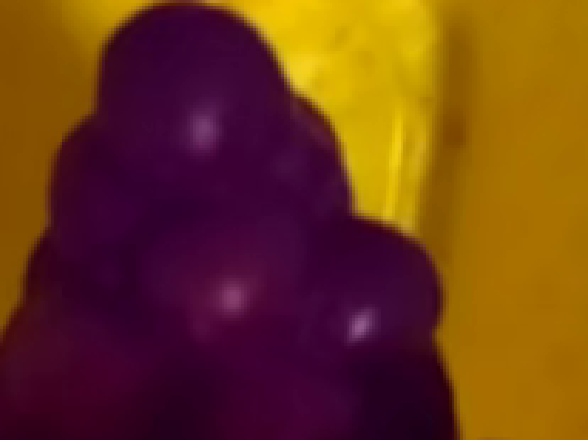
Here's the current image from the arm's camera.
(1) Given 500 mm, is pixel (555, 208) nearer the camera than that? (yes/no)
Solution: Yes
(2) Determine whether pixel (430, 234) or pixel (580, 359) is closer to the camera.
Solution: Pretty sure it's pixel (580, 359).
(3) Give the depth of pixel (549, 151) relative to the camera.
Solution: The depth is 248 mm.
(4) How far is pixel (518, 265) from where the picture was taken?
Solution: 259 mm or so.
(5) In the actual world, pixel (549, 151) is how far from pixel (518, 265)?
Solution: approx 29 mm
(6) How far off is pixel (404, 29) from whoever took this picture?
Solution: 277 mm from the camera.
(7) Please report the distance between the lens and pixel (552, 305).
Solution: That's 246 mm.
